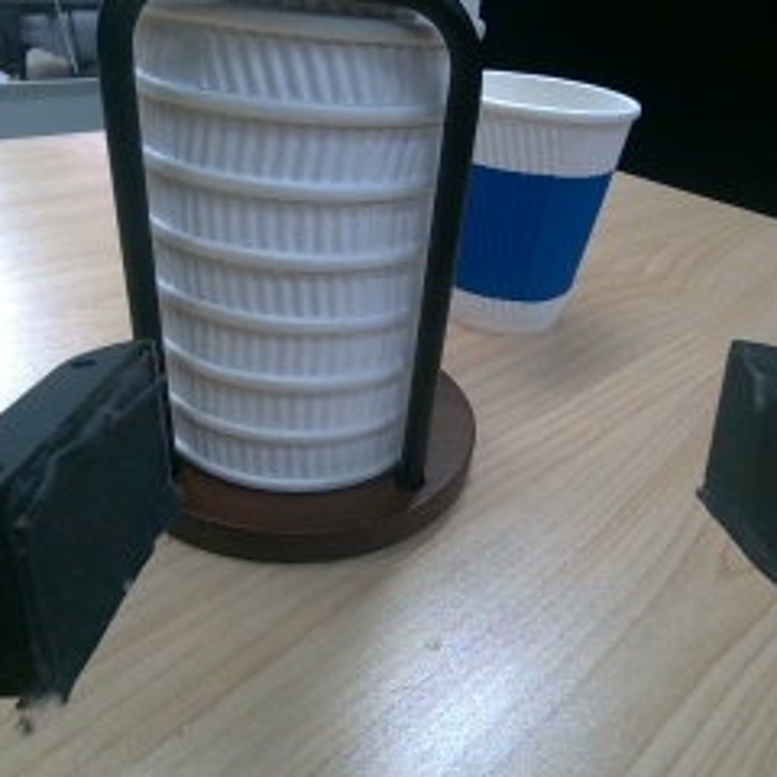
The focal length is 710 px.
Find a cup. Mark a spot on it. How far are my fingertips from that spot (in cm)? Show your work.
Where the fingertips would meet: pixel (457, 401), depth ≈ 11.2 cm
Cup: pixel (555, 121), depth ≈ 23.7 cm
Ahead = object depth − fingertip depth = 23.7 − 11.2 = 12.5 cm
Right of the fingertips ≈ 4.4 cm
Down from the fingertips ≈ -9.2 cm
Straight-line distance = √(ahead² + right² + down²) = √(12.5² + 4.4² + (-9.2)²) = 16.1 cm
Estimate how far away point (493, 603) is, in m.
0.169
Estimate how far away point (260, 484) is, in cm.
17.7
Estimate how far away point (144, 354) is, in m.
0.098
